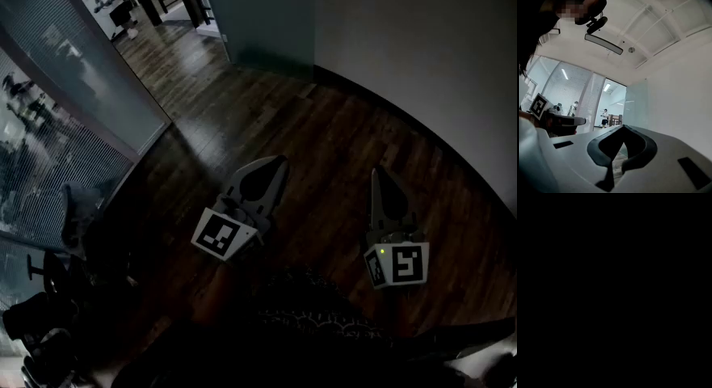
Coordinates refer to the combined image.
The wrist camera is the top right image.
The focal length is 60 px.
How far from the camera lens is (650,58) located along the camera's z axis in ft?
6.307

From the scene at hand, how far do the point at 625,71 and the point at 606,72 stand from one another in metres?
0.932

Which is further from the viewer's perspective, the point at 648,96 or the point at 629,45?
the point at 629,45

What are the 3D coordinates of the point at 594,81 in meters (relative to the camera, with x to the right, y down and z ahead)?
(-0.686, -0.455, 1.787)

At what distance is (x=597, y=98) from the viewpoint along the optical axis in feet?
5.661

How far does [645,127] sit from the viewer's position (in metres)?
1.152

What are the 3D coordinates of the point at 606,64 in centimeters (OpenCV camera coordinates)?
(-39.0, -124.3, 211.7)

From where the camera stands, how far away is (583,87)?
1.618 meters

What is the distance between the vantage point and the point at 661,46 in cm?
141.0

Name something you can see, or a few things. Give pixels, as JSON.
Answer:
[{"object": "glass door", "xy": [635, 101]}]

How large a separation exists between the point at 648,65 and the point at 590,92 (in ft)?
7.955

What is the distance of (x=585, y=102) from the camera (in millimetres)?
1550

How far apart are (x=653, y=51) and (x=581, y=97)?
3190mm

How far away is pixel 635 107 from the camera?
1.605 metres

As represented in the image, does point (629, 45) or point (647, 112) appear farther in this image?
point (629, 45)

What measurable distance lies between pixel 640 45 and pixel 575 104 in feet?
9.686

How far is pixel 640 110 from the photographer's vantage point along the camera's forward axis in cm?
144.0
